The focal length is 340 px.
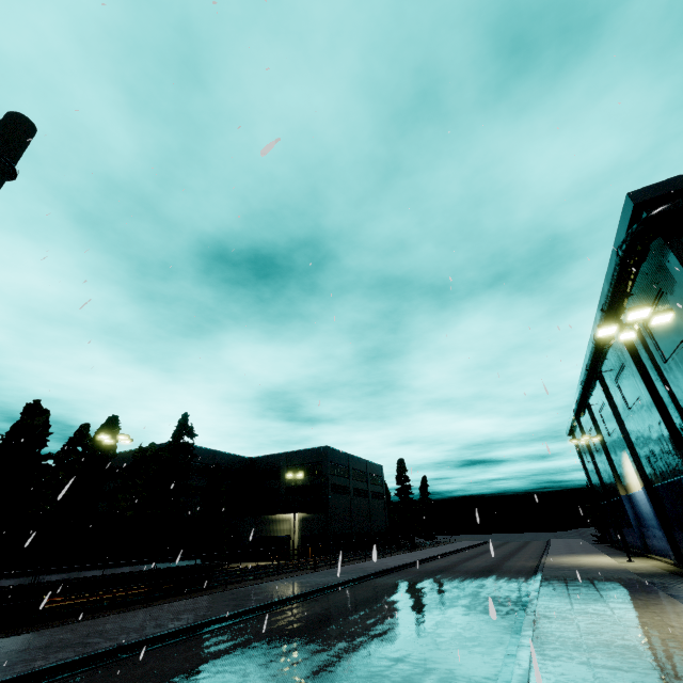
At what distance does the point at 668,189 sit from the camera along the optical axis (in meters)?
14.7

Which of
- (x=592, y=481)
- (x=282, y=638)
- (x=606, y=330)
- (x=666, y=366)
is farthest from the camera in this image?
(x=592, y=481)

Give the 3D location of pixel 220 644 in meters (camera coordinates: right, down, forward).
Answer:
(-4.10, 10.24, 11.55)

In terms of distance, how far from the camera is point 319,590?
2019 centimetres

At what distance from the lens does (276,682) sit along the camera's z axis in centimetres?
837

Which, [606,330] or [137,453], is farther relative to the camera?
[137,453]

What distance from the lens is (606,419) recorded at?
34.0m

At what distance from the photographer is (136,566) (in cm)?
1825

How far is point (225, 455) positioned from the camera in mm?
57156

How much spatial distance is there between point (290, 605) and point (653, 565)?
27.7m

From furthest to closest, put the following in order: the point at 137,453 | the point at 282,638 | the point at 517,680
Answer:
the point at 137,453
the point at 282,638
the point at 517,680

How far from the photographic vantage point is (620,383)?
88.6 feet

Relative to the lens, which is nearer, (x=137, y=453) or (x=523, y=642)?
(x=523, y=642)

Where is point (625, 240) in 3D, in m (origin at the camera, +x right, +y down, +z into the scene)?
(12.87, -4.56, 15.45)

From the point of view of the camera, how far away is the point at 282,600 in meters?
17.4

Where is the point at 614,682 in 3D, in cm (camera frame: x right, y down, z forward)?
(558, 698, 699)

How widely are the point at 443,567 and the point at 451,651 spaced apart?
24.6 meters

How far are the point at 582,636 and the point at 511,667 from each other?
3090 mm

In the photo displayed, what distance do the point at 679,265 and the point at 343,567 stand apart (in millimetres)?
32894

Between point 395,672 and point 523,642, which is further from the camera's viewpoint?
point 523,642

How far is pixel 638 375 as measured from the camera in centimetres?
2125

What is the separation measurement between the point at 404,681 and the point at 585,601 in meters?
10.8

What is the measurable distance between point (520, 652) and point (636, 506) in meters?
33.2
